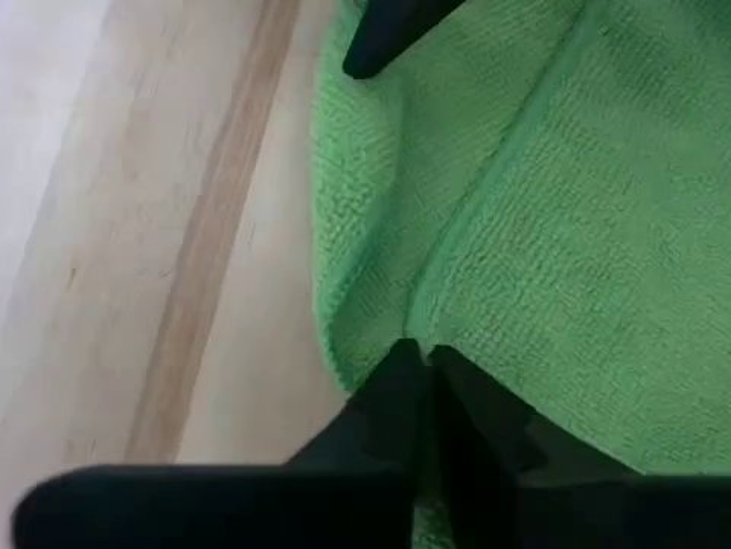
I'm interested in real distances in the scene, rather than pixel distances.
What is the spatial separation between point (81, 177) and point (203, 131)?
30mm

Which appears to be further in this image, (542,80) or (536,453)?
(542,80)

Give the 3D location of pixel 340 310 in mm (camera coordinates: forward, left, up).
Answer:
(107, 5, -8)

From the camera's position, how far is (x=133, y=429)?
0.108 meters

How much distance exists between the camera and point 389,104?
0.110 metres

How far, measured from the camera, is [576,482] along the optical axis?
4.5 centimetres

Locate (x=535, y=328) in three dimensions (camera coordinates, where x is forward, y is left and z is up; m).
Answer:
(0.110, -0.038, -0.012)

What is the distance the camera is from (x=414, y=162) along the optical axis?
0.368ft

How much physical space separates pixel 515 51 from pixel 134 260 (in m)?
0.102

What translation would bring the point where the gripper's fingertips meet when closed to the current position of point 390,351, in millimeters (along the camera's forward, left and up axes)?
(-11, 8, 4)

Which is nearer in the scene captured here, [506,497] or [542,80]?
[506,497]

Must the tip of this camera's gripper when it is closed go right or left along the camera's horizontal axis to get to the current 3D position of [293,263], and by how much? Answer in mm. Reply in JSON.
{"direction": "left", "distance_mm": 30}

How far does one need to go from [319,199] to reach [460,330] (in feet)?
0.139

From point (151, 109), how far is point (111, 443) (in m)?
0.077

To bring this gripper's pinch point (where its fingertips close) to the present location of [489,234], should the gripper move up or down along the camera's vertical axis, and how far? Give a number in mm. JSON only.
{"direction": "up", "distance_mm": 28}

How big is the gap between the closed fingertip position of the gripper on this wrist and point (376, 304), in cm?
1.7

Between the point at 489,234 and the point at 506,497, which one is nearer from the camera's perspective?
the point at 506,497

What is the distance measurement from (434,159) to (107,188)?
0.249 ft

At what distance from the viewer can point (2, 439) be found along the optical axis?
10.5 centimetres

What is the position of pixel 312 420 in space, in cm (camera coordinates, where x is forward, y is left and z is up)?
(11.1, 1.2, -3.3)

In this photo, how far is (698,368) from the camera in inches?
4.43

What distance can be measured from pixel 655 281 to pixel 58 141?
144 mm

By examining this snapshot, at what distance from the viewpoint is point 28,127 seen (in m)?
0.115

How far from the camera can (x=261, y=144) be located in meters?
0.119

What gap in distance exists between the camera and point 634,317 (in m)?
0.113
